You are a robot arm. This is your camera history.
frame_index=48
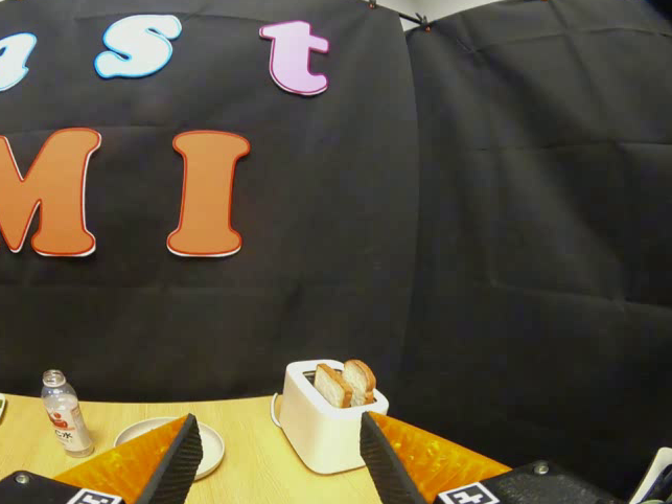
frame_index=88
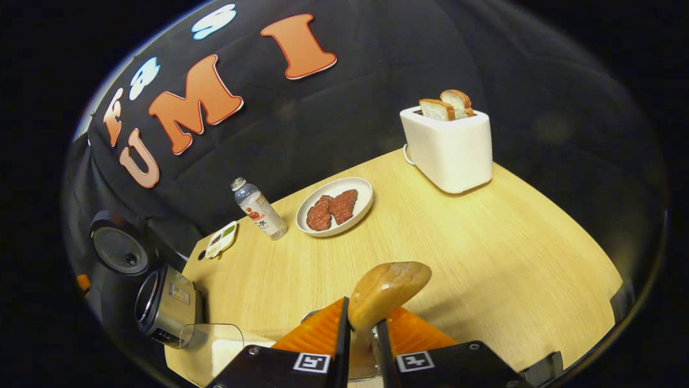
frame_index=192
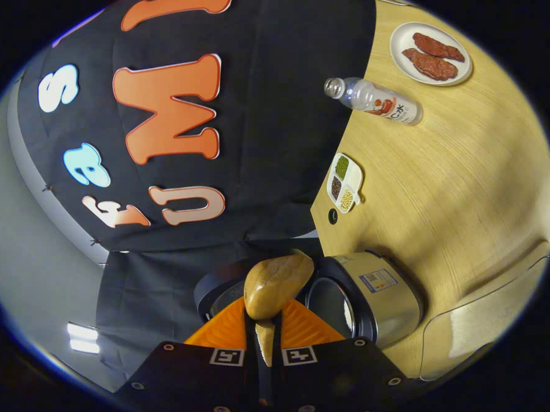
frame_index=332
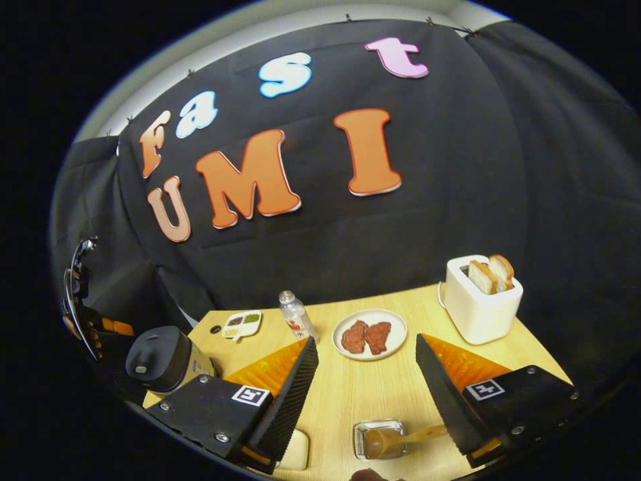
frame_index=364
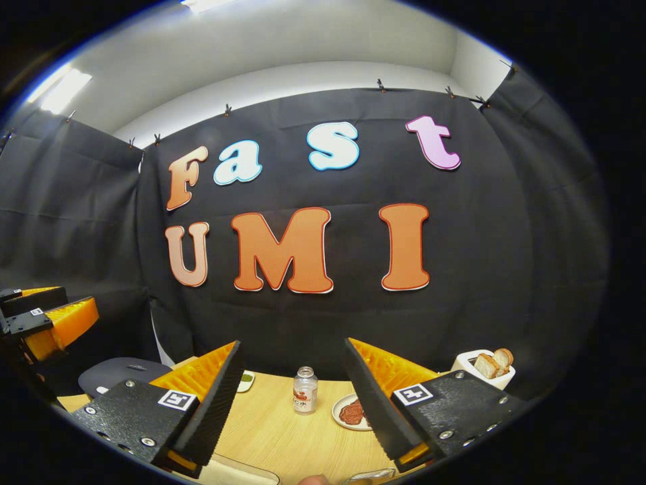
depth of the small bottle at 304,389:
414 mm
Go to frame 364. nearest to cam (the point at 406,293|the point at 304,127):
the point at 406,293
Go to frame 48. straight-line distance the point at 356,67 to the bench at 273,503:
1147 mm
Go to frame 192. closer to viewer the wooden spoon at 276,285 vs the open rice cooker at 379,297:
the wooden spoon
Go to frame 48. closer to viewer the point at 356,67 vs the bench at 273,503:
the bench at 273,503
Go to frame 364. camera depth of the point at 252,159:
788 mm
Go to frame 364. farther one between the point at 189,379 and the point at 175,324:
the point at 175,324
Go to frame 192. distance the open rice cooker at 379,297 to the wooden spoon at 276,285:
241 mm
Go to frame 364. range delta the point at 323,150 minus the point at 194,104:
-237 mm
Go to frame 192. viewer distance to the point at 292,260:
121 mm
